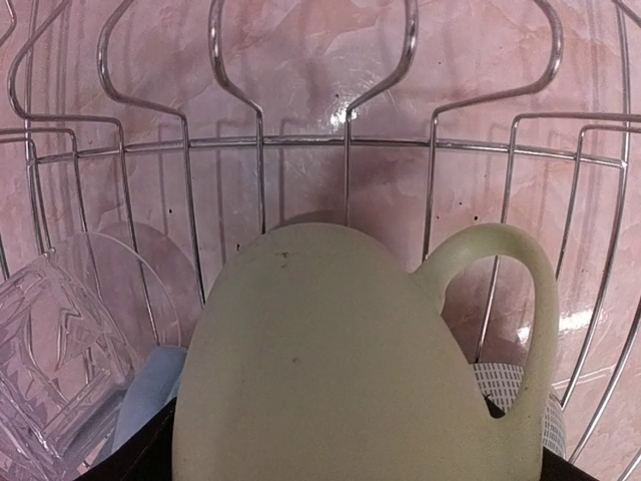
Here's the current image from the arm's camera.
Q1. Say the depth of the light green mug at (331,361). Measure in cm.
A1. 6.2

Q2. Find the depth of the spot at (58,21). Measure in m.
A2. 0.139

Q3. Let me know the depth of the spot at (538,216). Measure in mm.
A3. 143

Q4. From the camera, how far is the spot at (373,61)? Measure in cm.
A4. 13.4

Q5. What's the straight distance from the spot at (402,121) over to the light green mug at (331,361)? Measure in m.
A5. 0.111

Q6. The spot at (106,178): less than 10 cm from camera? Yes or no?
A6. no

